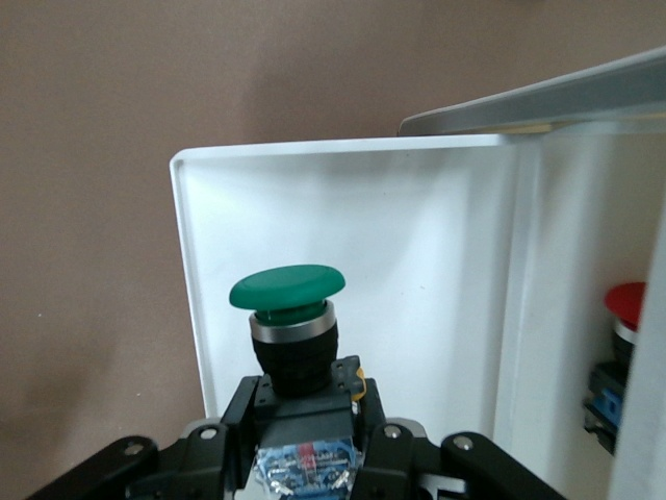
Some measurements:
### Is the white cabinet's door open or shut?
The door is open.

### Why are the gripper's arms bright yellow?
They aren't; they are black.

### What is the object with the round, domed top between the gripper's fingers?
A push button

### Are the camera and the surface at (244,343) more than 100 mm apart?
yes

